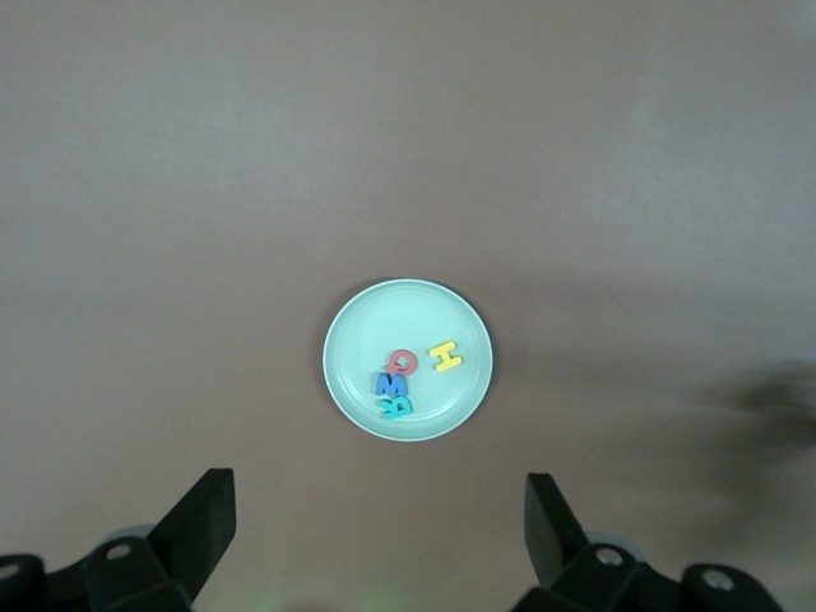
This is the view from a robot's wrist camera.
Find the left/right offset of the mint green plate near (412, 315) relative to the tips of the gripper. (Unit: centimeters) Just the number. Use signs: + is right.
1.0

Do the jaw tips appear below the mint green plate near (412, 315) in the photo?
yes

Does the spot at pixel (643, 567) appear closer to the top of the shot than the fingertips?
no

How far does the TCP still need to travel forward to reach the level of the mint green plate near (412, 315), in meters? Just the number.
0.432

